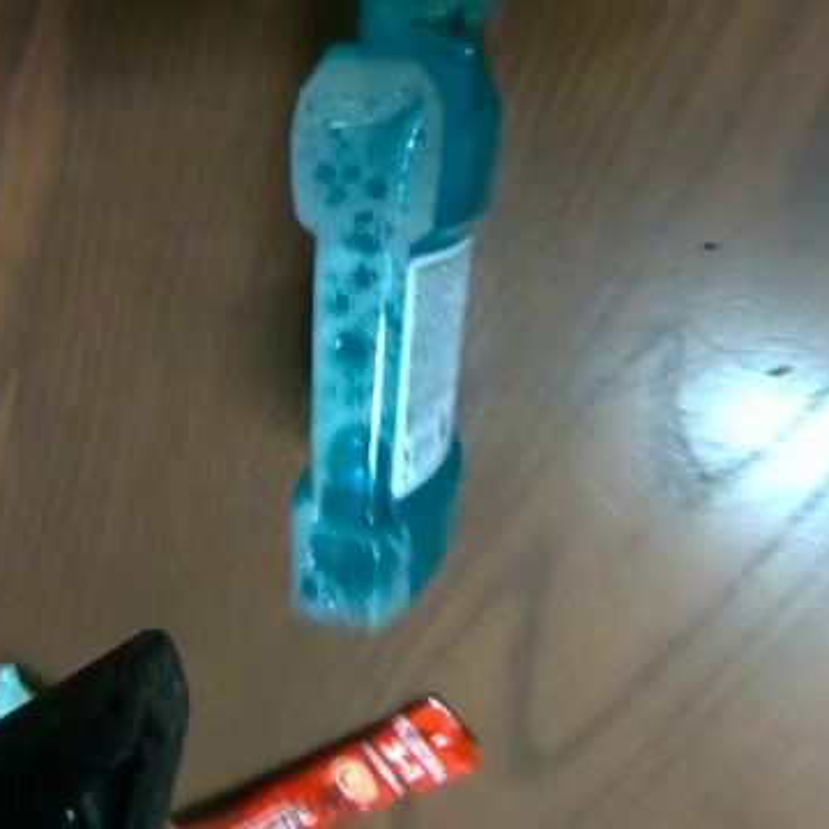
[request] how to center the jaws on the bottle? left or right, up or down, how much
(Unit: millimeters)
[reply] 23 mm to the left; 60 mm up
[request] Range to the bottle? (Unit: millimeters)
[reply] ~139 mm
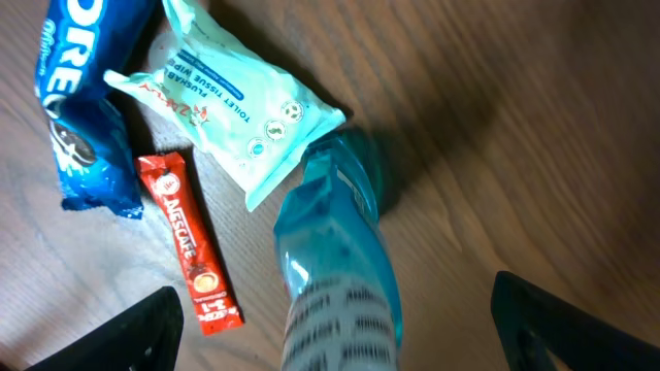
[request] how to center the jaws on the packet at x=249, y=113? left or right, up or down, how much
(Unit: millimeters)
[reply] 49 mm to the left; 25 mm up
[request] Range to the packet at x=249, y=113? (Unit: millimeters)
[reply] ~205 mm
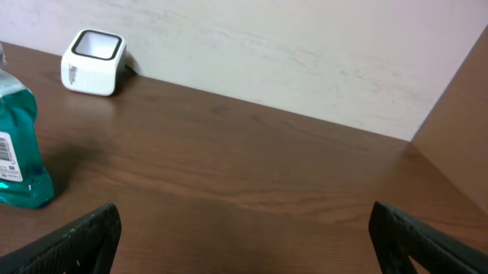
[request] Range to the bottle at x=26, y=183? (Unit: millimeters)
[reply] ~223 mm
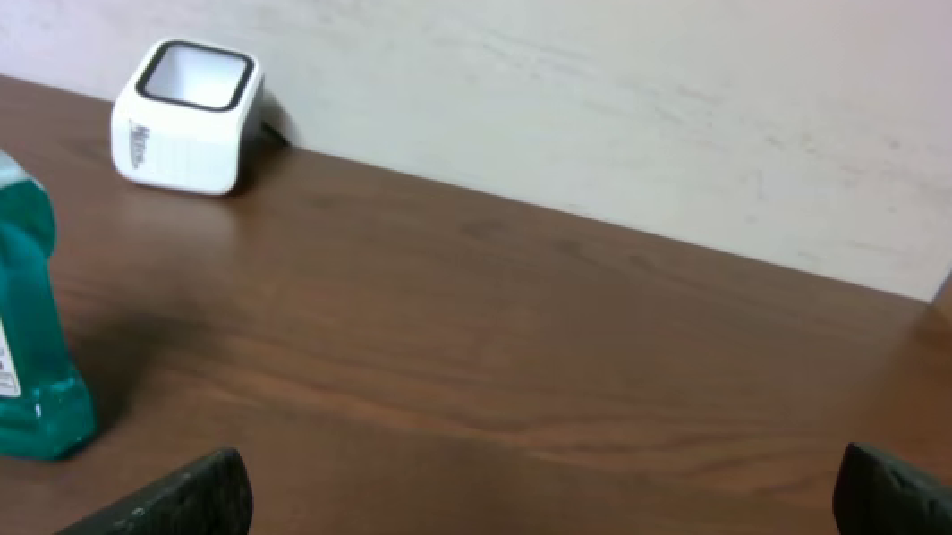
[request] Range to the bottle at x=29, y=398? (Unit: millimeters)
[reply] ~223 mm
